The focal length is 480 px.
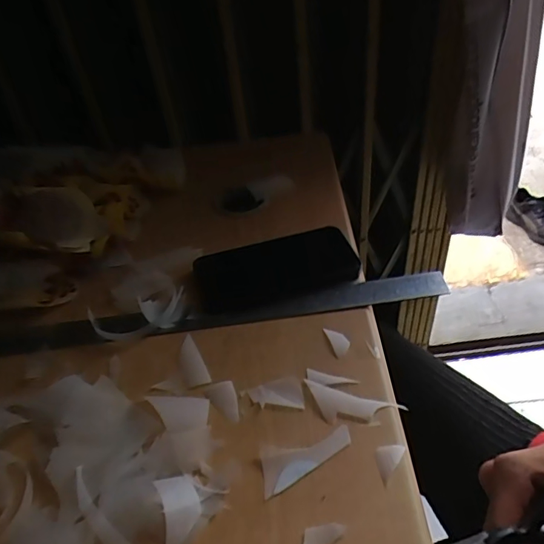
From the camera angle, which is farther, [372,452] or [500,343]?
[500,343]

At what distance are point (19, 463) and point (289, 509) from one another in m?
0.196

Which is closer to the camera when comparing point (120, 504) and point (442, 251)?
point (120, 504)

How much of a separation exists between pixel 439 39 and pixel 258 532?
763 millimetres

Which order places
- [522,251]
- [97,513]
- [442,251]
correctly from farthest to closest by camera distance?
[522,251] > [442,251] > [97,513]

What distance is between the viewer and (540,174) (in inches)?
76.32

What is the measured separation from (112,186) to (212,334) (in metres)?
0.231

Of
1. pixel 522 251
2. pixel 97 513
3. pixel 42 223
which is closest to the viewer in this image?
pixel 97 513

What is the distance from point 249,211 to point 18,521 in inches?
14.13

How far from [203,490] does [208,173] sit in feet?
1.281

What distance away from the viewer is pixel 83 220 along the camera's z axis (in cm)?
48.0

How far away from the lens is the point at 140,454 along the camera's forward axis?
0.343 metres

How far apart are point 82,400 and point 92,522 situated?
0.097 meters

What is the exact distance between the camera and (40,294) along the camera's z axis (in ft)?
1.468

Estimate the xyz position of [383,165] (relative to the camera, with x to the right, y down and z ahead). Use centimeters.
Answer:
(20.3, -19.5, 87.6)

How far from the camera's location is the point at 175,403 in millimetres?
371

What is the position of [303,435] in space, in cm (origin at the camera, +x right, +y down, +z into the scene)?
(2.2, 11.8, 34.5)

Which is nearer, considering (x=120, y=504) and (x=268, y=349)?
(x=120, y=504)

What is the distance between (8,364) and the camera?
1.354 feet

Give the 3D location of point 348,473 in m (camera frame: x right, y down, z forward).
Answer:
(0.051, 0.134, 0.320)

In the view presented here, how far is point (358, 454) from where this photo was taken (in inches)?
12.99

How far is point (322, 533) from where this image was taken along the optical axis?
29.6 cm

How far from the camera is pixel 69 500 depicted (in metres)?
0.317
